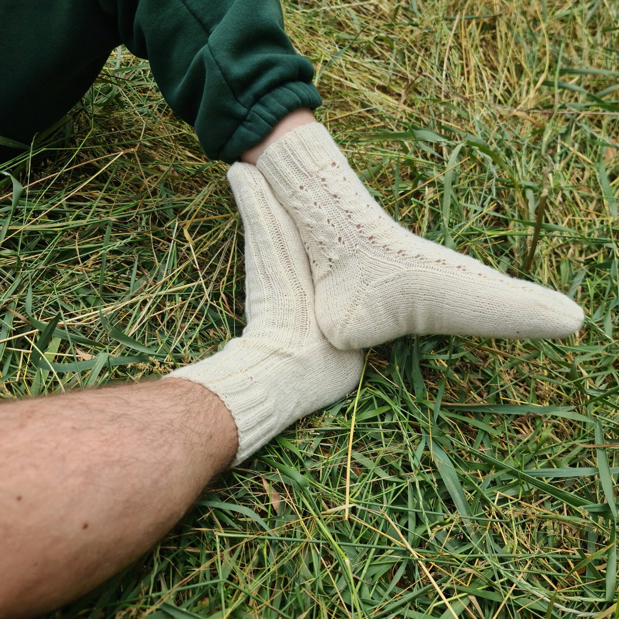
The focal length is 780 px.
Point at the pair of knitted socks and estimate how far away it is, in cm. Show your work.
Location: (342, 289)
Opposite edges: (172, 373), (568, 299)
Size in pixels = sqrt((568 - 172)**2 + (373 - 299)**2) = 403 px
Actual size ~ 39.2 cm
Distance from the camera = focal length * actual size / size in pixels = 780 * 39.2 / 403 = 75.9 cm
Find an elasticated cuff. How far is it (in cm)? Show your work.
Location: (267, 118)
Opposite edges: (211, 157), (312, 84)
Size in pixels = sqrt((312 - 211)**2 + (157 - 84)**2) = 125 px
Actual size ~ 11.6 cm
Distance from the camera = focal length * actual size / size in pixels = 780 * 11.6 / 125 = 72.4 cm
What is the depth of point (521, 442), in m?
0.754
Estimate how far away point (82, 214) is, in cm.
81.6
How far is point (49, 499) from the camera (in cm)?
54.0
